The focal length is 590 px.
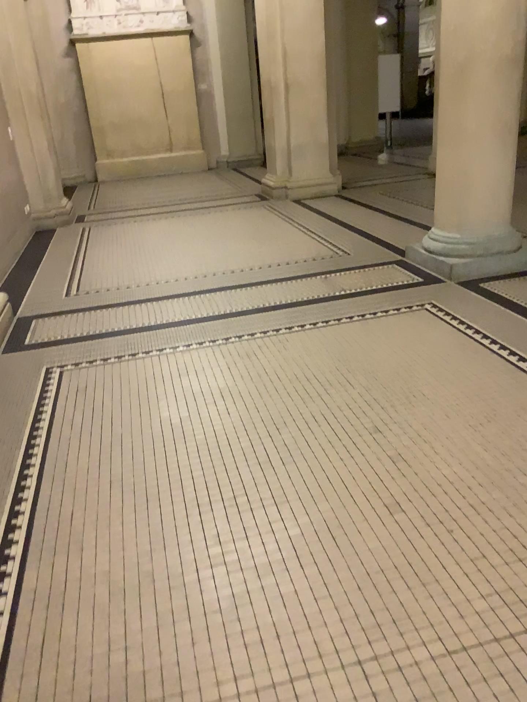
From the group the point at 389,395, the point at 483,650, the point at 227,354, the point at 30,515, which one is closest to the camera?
the point at 483,650

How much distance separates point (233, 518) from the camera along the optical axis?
6.60ft

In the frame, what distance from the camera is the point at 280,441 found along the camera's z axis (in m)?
2.45

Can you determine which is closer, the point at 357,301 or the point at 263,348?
the point at 263,348

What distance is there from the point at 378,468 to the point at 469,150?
8.95 ft

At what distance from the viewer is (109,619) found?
1.66 m

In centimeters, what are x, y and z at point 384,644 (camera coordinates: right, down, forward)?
(31, 78, 151)

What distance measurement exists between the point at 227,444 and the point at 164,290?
2.25 meters

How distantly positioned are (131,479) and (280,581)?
80cm

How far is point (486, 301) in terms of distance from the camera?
146 inches

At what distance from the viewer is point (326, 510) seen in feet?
6.59

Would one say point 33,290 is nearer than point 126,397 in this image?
No

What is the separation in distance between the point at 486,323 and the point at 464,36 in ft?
6.25

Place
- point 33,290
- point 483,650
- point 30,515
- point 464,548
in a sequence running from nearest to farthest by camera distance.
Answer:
point 483,650, point 464,548, point 30,515, point 33,290

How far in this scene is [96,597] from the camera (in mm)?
1738

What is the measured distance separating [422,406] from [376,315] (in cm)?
116

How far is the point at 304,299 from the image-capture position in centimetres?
409

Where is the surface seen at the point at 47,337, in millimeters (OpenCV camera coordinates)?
(-1416, -40, 3844)

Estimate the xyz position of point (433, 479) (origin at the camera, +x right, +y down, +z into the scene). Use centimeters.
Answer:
(62, 49, 212)

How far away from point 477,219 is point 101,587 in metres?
3.54

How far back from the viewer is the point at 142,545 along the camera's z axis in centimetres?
193

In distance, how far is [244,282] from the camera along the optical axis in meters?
4.49

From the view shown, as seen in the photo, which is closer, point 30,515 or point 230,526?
point 230,526
